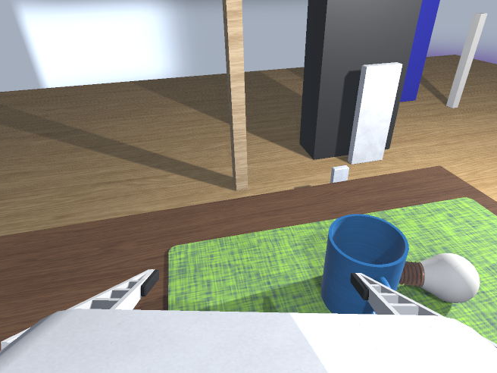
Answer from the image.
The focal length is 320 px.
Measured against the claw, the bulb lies right.
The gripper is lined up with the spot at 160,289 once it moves 4.4 inches to the left and 4.0 inches down.
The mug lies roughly 9.8 inches from the fingertips.
